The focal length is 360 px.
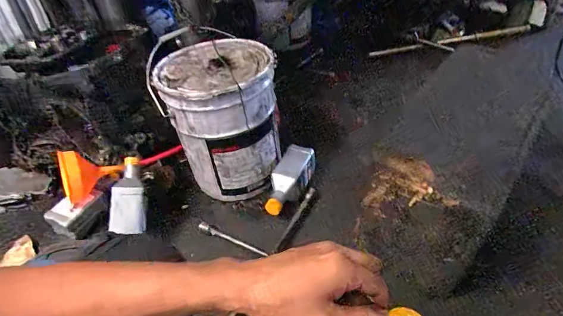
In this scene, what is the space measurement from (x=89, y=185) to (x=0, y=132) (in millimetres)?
384

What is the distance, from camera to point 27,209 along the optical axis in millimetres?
1073

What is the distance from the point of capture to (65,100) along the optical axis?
1.037m

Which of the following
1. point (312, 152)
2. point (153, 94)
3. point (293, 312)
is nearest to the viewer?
point (293, 312)

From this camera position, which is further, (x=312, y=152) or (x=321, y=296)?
(x=312, y=152)

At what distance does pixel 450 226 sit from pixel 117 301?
29.77 inches

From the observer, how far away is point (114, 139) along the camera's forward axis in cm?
114.9

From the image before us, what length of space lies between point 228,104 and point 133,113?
452mm

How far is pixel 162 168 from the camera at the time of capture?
1045mm

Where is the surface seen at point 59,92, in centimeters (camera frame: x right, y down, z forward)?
(-63.3, -18.6, 101.7)

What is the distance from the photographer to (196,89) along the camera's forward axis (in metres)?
0.820

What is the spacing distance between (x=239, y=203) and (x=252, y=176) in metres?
0.097

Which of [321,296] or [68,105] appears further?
[68,105]

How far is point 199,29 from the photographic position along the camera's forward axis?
1.011 meters

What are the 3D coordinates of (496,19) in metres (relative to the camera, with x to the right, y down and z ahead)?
(0.970, -0.627, 1.607)

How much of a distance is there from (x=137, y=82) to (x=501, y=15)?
5.093 feet

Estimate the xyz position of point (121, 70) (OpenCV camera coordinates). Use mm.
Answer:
(-457, -249, 1020)

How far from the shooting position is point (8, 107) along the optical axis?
3.424 feet

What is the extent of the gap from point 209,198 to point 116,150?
386 millimetres

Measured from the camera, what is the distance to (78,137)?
1133mm

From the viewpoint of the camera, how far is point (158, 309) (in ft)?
0.972

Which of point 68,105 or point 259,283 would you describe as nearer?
point 259,283

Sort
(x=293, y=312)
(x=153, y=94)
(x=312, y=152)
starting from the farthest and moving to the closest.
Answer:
(x=312, y=152)
(x=153, y=94)
(x=293, y=312)
